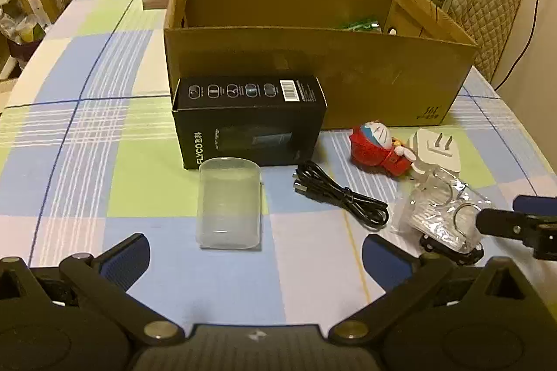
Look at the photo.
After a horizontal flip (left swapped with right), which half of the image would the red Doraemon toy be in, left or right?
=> Left
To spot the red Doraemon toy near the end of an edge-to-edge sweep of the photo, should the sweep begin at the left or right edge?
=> Left
